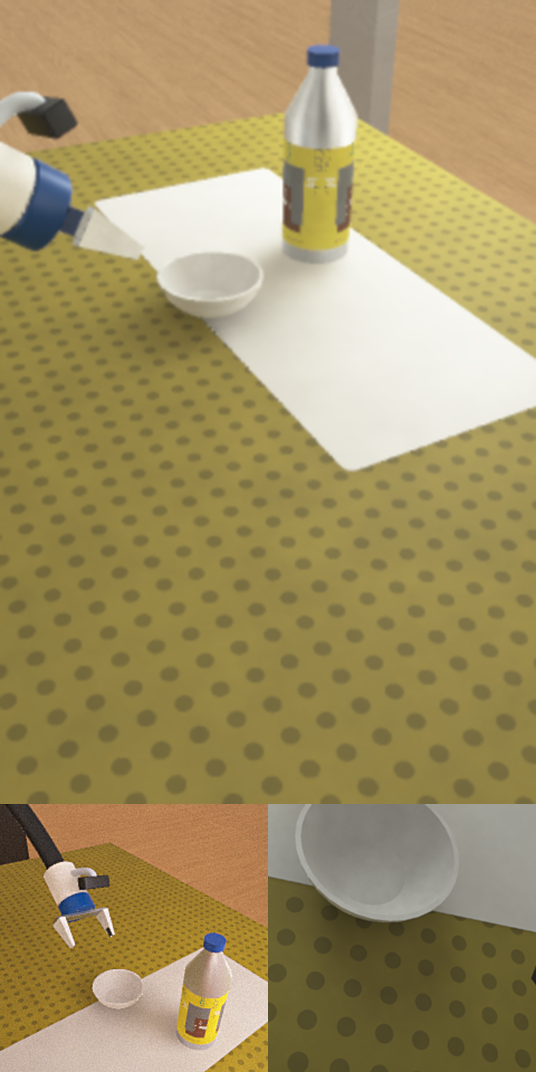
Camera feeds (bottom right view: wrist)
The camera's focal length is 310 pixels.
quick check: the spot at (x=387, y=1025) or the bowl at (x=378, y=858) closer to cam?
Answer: the spot at (x=387, y=1025)
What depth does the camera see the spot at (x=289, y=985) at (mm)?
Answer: 166 mm
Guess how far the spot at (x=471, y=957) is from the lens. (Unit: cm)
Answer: 21.2 cm
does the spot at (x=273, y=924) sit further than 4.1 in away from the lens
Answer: yep
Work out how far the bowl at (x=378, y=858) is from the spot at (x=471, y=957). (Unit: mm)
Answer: 91 mm
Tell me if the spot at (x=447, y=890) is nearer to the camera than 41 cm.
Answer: yep
